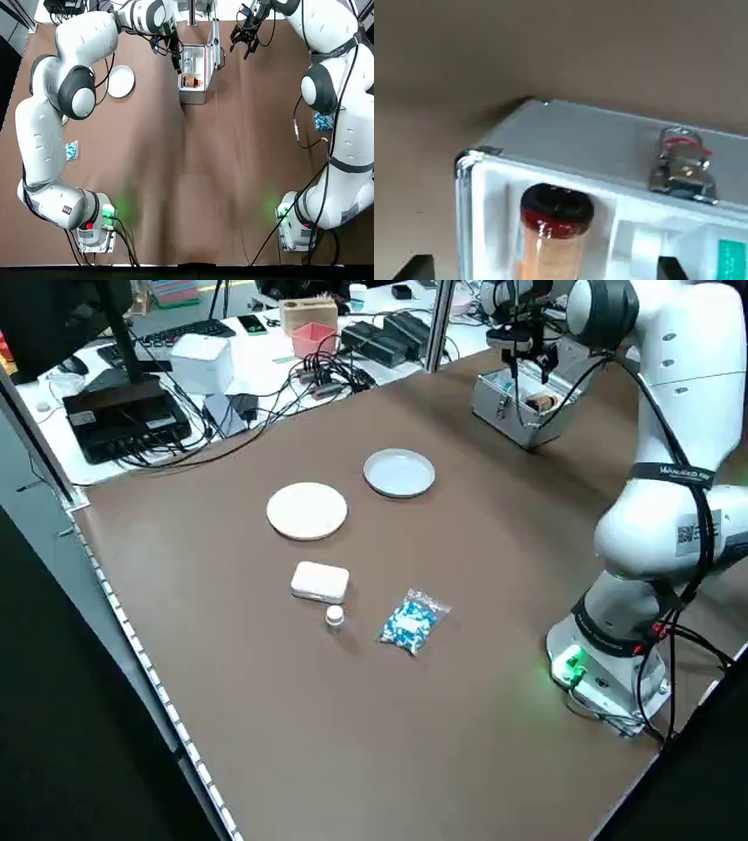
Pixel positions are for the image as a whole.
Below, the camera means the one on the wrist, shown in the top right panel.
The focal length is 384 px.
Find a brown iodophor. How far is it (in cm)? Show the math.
Pixel: (549, 256)
Opposite edges: (518, 250), (580, 265)
Size in pixels = √((580 − 518)² + (265 − 250)²) = 64 px
True size ≈ 3.8 cm
Depth = focal length × true size / size in pixels = 384 × 3.8 / 64 = 22.8 cm
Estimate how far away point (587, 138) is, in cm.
24.3
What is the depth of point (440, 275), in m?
0.44
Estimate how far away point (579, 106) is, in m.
0.30
